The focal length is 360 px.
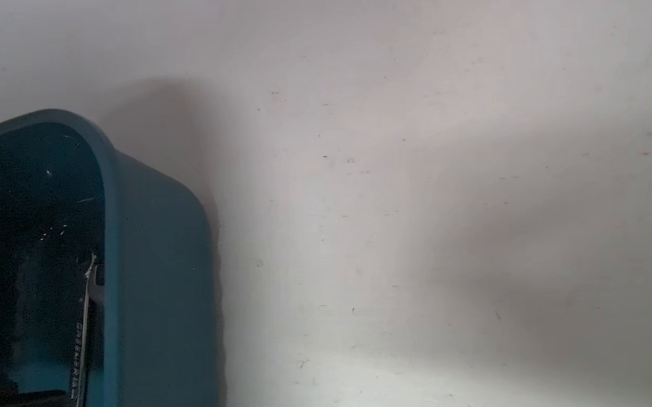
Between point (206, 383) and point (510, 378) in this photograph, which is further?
point (206, 383)

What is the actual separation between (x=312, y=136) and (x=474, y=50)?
0.090 metres

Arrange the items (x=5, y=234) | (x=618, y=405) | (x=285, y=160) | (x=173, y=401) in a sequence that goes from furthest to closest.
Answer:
(x=5, y=234), (x=285, y=160), (x=173, y=401), (x=618, y=405)

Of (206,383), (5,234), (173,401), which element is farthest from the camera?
(5,234)

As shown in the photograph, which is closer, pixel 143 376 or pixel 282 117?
pixel 143 376

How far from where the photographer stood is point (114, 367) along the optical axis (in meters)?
0.131

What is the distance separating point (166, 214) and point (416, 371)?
12.7 cm

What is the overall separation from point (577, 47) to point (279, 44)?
0.155m

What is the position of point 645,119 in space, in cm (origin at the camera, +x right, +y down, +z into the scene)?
(13.4, -3.3, 13.3)

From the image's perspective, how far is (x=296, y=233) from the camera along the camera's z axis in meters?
0.186

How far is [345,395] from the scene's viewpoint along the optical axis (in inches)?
6.14

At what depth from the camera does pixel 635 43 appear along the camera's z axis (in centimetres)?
14.3

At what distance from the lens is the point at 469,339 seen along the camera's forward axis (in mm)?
140

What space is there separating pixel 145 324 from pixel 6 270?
6.36 inches

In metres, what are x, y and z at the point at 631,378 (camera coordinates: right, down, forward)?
(0.116, 0.062, 0.113)

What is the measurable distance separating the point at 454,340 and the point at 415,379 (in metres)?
0.023

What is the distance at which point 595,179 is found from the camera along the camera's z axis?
0.136 meters

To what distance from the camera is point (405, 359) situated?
14.9 cm

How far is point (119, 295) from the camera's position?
13.9 cm

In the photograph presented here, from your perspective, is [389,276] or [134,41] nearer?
[389,276]

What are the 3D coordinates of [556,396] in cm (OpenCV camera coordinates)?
(9.1, 7.1, 12.2)

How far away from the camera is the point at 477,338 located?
0.139 metres

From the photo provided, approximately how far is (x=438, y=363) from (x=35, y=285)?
249mm
